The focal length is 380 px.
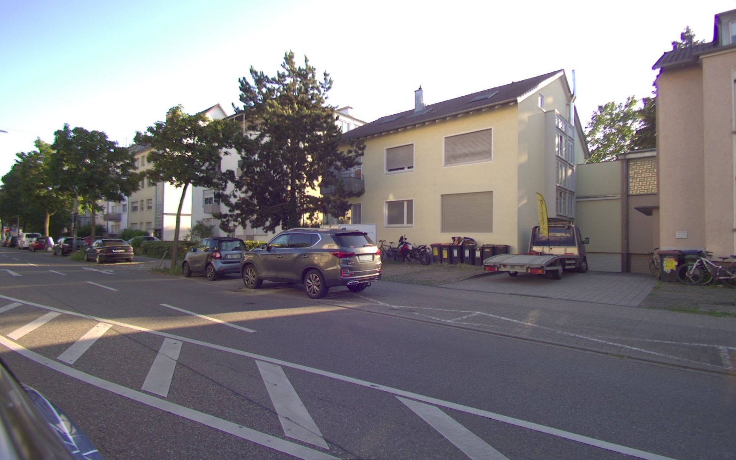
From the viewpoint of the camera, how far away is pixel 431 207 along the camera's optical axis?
2084 centimetres

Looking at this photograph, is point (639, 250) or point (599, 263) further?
point (599, 263)

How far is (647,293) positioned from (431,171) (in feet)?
39.3

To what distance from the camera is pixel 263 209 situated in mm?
19586

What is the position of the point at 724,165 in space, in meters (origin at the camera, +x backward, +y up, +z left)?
(-12.41, 1.98, -11.75)

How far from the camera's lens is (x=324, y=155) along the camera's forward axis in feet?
61.8

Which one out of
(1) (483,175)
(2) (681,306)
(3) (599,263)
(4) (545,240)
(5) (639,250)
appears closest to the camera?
(2) (681,306)

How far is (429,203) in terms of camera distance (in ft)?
68.8

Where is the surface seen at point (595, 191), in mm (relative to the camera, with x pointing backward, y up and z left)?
(-25607, 2391, -15596)

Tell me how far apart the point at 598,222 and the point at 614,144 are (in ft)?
89.3

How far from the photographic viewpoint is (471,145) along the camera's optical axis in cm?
1954

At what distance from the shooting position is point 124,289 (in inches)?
432

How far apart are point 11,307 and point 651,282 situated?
58.3 feet

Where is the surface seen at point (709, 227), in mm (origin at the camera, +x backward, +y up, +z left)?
(-12633, 25, -11481)

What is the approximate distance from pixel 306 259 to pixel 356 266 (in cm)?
139

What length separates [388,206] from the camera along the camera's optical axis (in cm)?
2324

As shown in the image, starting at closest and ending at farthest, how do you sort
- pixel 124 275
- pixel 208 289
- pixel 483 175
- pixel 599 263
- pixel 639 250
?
pixel 208 289, pixel 124 275, pixel 483 175, pixel 639 250, pixel 599 263

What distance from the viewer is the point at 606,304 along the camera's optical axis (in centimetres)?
883

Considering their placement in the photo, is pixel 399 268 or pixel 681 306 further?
pixel 399 268

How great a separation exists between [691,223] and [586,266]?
431 cm

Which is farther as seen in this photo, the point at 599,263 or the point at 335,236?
the point at 599,263

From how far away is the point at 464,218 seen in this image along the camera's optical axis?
19.7 metres

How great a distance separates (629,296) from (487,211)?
9007 millimetres
